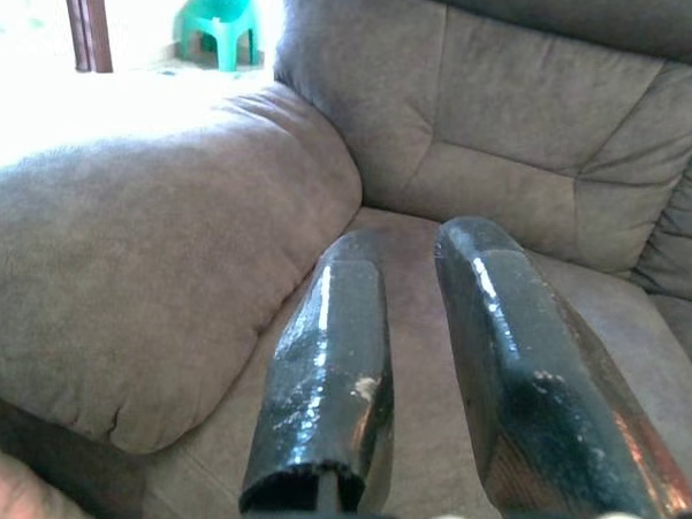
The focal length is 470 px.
[INFO] depth reading for the spot at (380, 113) (m): 0.698
[INFO] camera range to the spot at (685, 90) (m): 0.654
[INFO] estimated 3D distance, the spot at (457, 102) to the spot at (236, 399) (m): 0.522
[INFO] distance from the spot at (685, 90) to the spot at (453, 504) (m): 0.655
[INFO] the spot at (236, 399) distance to camera (m): 0.405
[INFO] d(the spot at (625, 176), the spot at (380, 113)) (m): 0.378
